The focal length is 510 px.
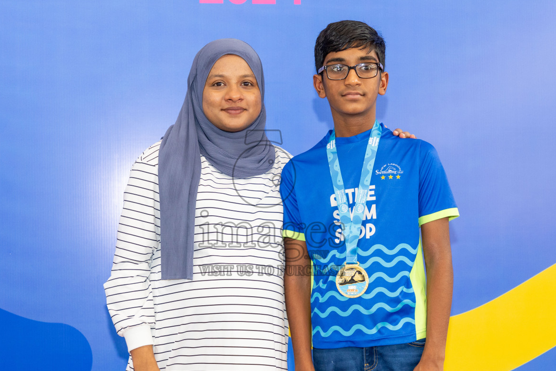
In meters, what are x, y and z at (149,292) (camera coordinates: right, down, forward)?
(-0.38, 0.31, 1.48)

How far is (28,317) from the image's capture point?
2348mm

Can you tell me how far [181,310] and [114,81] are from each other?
4.68ft

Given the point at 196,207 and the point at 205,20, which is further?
the point at 205,20

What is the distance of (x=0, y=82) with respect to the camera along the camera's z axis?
7.89 ft

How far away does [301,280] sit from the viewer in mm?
1591

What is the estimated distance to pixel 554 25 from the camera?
268 cm

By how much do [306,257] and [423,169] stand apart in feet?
1.46

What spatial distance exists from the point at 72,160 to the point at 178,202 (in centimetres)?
122

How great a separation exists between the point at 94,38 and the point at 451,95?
5.79 feet

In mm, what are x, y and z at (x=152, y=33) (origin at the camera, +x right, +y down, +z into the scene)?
(-600, -727, 2478)

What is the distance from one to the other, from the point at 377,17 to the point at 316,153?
1223 millimetres

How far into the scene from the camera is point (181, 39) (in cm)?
249

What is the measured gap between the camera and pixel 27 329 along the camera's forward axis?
2342mm

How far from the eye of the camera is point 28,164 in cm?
240

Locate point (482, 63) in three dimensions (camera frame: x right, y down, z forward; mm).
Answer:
(1036, -614, 2627)

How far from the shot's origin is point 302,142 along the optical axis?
2.54 m

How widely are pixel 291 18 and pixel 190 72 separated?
1.09m

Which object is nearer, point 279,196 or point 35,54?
point 279,196

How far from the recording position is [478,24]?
264 centimetres
